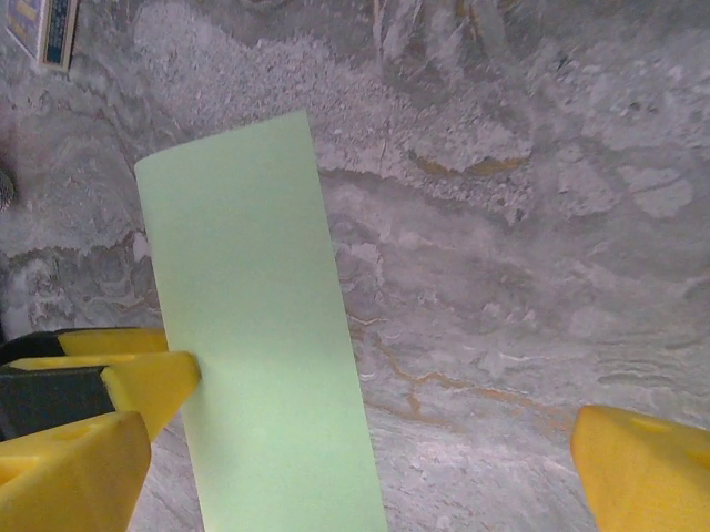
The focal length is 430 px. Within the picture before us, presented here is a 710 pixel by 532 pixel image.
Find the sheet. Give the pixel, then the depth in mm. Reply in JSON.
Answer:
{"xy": [250, 333], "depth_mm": 184}

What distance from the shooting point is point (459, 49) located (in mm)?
133

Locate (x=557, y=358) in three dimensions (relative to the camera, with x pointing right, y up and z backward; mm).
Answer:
(59, -27, -127)

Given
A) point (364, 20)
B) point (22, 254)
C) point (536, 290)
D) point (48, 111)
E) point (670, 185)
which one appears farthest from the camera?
point (22, 254)

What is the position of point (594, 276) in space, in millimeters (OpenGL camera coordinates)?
(66, -3, -119)

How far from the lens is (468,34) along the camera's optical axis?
13.1 cm

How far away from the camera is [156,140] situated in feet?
0.777

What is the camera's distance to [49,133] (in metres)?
0.320

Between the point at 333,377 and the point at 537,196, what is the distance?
0.102 metres

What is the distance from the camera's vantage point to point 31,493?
6.2cm

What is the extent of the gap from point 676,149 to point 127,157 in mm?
267

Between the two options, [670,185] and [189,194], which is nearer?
[670,185]

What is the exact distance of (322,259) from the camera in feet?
0.567

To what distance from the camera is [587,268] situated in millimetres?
120

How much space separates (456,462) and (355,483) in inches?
1.87

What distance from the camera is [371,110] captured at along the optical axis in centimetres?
15.4

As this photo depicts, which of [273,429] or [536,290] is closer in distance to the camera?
[536,290]

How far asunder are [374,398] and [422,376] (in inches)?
0.98
